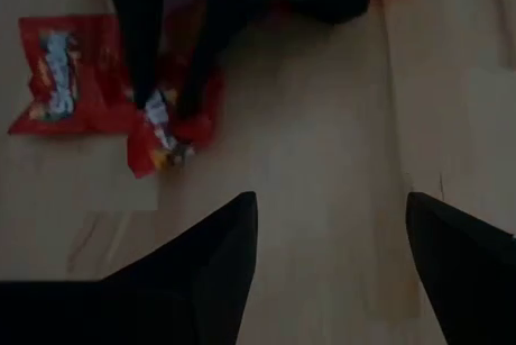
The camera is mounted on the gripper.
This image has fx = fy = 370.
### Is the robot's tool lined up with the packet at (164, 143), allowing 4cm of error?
no

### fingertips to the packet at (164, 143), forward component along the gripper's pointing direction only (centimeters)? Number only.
9.0

